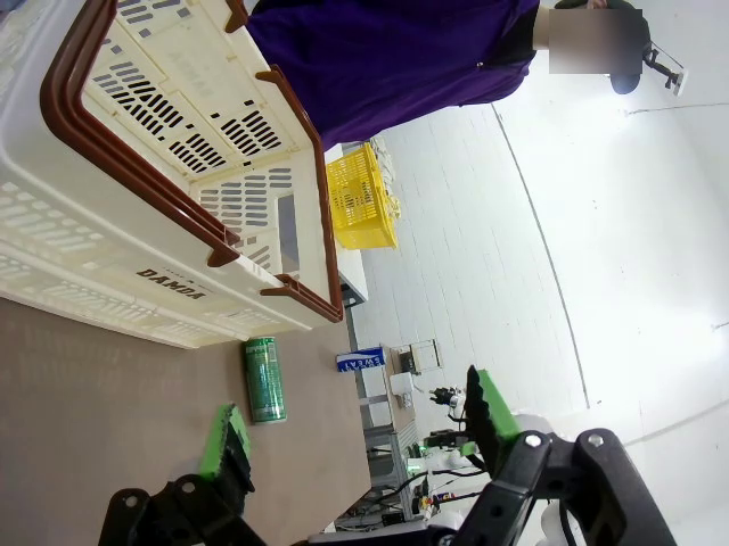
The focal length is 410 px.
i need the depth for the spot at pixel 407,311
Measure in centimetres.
437.6 cm
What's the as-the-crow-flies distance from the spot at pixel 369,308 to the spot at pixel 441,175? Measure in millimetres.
1721 mm
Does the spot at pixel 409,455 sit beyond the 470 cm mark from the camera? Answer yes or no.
no
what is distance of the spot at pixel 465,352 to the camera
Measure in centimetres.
403.5 cm
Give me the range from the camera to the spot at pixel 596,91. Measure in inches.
155.2 in
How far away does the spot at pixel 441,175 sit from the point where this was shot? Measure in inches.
177.4 in
